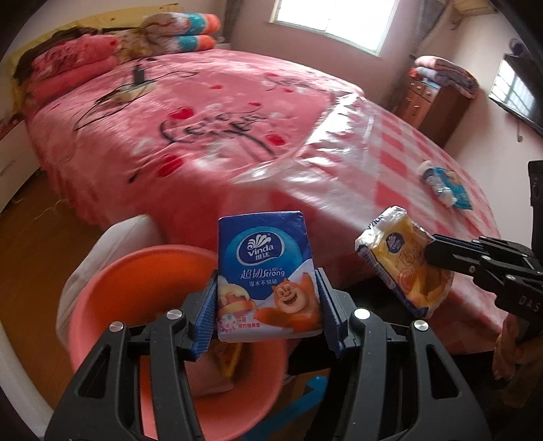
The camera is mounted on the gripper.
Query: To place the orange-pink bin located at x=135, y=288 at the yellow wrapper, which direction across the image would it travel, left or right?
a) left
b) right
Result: b) right
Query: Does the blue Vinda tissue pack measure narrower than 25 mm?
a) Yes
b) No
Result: b) No
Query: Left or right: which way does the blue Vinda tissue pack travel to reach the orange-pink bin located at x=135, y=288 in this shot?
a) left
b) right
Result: a) left
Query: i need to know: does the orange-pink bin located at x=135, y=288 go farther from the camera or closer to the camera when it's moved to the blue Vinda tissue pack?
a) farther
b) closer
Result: b) closer
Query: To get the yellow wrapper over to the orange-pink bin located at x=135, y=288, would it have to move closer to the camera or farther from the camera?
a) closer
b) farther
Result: b) farther
